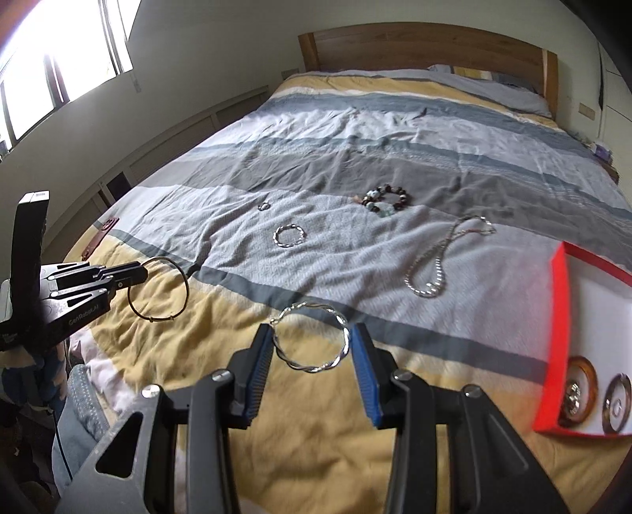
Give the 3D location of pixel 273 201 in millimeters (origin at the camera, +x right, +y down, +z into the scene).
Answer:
(-64, -105, 382)

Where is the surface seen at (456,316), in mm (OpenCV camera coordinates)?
(135, 47, 195)

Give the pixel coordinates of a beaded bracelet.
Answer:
(385, 200)

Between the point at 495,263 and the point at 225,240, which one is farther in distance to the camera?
the point at 225,240

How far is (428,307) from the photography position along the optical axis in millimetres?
208

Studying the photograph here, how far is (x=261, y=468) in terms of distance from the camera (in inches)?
5.28

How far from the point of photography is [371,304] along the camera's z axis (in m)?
0.22

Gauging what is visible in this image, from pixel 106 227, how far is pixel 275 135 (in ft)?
1.94

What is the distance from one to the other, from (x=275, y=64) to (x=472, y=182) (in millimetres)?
2029

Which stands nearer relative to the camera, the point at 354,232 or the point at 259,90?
the point at 354,232

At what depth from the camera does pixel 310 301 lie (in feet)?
0.78

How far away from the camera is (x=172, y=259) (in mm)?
336

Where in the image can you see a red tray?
[557,328]

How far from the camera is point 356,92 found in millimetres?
980

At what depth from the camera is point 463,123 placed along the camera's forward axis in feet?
1.81

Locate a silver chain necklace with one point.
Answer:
[435, 265]

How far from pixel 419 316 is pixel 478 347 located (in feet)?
0.21

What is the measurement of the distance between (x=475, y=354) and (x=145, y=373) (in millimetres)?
332

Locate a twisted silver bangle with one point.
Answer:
[312, 340]

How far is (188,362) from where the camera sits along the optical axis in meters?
0.21

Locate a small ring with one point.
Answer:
(264, 206)

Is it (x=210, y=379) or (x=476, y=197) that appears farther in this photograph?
(x=476, y=197)
